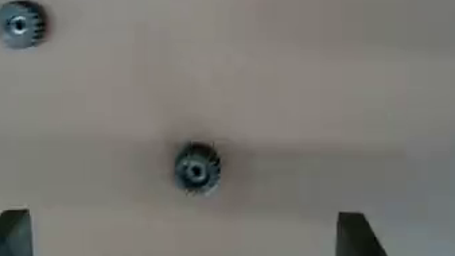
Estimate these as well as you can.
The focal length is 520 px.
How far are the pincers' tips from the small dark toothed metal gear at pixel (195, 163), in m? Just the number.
0.082
